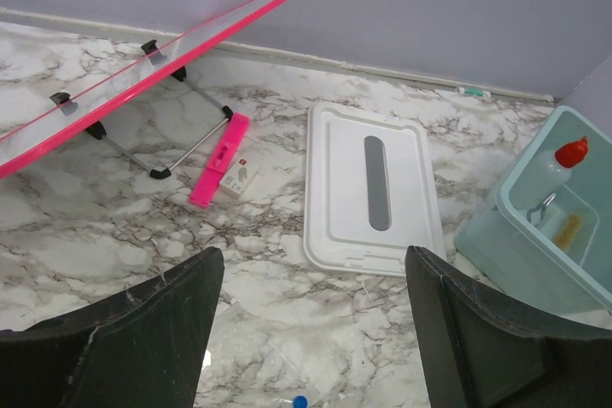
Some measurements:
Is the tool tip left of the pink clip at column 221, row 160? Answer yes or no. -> no
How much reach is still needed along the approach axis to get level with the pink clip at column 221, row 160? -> 29.4 cm
